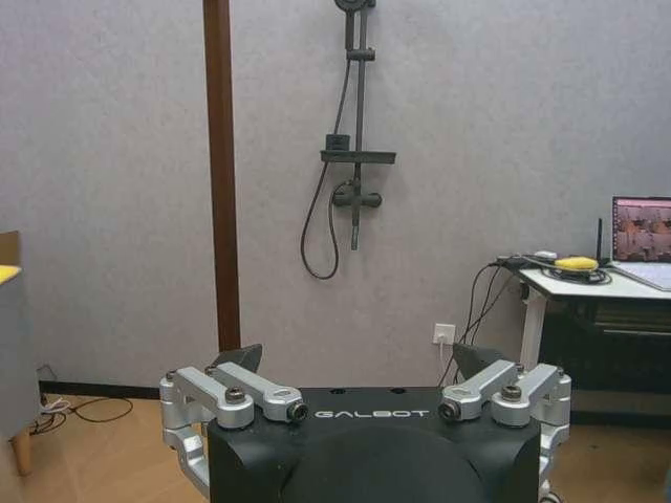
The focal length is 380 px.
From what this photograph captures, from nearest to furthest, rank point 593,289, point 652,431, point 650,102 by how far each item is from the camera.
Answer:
1. point 593,289
2. point 650,102
3. point 652,431

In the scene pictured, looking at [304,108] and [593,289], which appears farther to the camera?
[304,108]

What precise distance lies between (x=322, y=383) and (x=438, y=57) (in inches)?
54.02

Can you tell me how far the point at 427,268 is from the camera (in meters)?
1.502

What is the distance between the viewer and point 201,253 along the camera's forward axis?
155.7 centimetres

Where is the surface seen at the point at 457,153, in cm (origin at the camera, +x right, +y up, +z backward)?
(48.3, 35.1, -140.3)

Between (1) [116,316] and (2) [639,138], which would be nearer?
(2) [639,138]

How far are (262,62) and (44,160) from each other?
0.951 m

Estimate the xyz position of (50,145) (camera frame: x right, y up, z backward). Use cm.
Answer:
(-108.2, 40.5, -148.0)

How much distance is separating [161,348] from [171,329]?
0.104 metres

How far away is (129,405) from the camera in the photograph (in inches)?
66.08

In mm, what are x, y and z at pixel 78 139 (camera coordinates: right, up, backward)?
(-969, 423, -1471)

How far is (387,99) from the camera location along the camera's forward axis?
1380 millimetres

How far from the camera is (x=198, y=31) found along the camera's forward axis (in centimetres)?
136.2

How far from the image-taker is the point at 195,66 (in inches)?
54.82

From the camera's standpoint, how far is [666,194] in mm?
1416

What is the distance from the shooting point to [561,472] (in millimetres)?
1373

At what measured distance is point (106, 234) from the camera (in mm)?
1549

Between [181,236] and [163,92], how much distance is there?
1.801 ft

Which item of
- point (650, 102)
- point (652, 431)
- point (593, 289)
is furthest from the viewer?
point (652, 431)

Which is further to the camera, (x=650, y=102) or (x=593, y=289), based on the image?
(x=650, y=102)

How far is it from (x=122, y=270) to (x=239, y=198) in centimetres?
59.3

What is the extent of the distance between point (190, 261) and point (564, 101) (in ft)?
5.061
